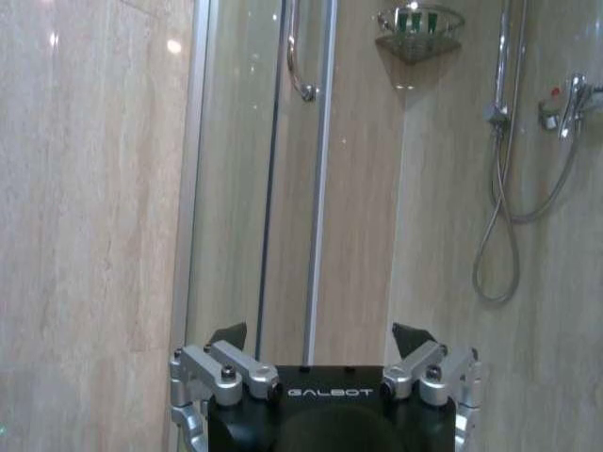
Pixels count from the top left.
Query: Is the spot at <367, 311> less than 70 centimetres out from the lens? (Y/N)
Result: N
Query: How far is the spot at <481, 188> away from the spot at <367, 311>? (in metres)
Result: It comes to 0.509 metres.
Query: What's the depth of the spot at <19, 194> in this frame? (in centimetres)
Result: Depth: 59.0 centimetres.
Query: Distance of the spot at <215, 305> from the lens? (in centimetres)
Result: 81.1 centimetres, roughly.
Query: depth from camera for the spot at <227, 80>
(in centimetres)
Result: Close to 79.6 centimetres.
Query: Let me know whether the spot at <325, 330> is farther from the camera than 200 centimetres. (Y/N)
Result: N
